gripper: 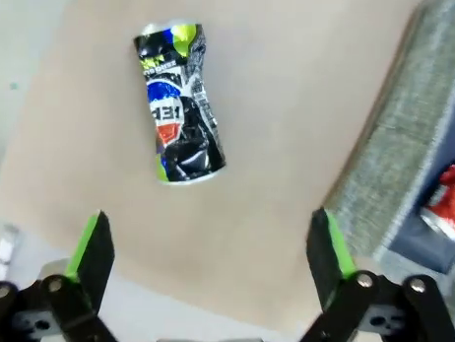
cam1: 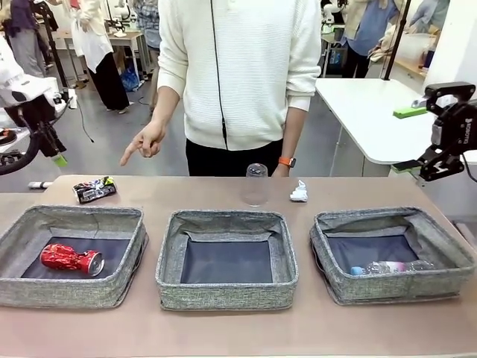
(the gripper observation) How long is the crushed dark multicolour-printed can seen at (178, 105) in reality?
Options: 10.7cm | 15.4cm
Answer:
10.7cm
